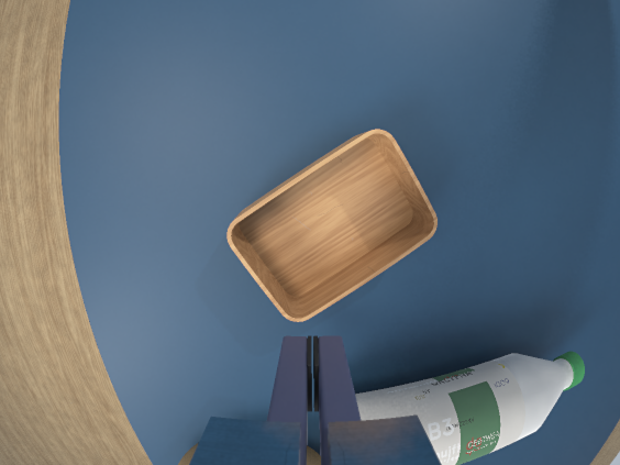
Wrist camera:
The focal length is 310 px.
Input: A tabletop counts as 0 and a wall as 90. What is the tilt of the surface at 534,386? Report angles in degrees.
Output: 54 degrees
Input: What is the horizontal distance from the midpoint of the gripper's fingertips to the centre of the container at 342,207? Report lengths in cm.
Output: 5 centimeters
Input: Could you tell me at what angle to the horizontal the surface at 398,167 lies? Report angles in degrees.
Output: 90 degrees
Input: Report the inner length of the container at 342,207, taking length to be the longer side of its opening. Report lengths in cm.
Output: 8 centimeters
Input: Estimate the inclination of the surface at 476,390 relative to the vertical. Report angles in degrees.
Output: 14 degrees
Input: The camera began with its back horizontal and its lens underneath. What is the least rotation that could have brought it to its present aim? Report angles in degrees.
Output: 14 degrees
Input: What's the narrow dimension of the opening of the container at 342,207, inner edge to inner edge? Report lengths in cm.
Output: 5 centimeters
